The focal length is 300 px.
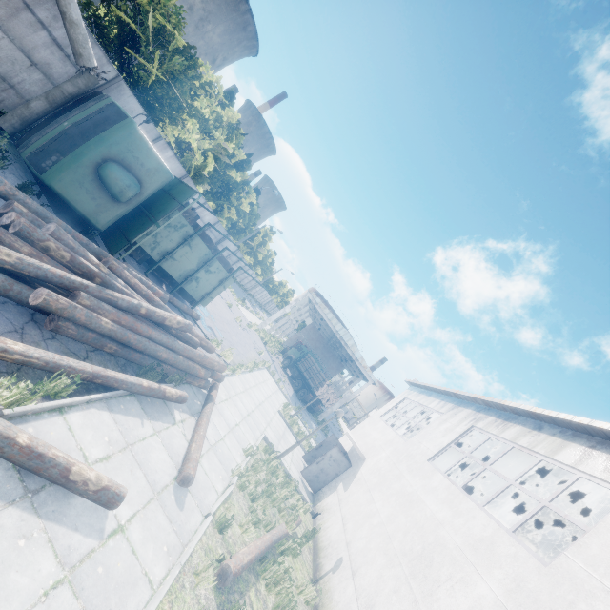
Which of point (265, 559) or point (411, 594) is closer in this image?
point (411, 594)

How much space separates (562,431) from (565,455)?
95 cm

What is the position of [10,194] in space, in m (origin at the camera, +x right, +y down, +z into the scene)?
(-5.46, -2.04, 5.66)

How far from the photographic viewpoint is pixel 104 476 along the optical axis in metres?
4.30

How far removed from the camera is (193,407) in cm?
891

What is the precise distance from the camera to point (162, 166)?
9.07 metres

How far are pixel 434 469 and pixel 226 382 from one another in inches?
335

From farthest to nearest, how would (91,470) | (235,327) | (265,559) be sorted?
(235,327)
(265,559)
(91,470)

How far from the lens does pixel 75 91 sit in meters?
8.62

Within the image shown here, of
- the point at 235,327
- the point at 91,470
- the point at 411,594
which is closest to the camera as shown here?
the point at 91,470

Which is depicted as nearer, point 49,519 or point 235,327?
point 49,519

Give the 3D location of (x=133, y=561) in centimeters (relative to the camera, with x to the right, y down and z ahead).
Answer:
(-239, 359, 426)

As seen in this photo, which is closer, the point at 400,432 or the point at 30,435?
the point at 30,435

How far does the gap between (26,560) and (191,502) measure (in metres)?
3.30

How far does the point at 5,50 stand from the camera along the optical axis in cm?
820

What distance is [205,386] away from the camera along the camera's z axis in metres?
10.1

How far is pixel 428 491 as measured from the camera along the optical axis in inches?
360

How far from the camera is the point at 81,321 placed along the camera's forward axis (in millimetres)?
5680

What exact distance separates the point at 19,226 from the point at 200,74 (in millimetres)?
13165

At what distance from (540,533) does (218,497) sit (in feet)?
66.2

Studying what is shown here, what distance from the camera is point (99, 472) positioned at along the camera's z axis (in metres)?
4.29

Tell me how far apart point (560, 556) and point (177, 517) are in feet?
22.2

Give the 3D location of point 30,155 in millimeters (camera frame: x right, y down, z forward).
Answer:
(-7304, -3962, 8102)
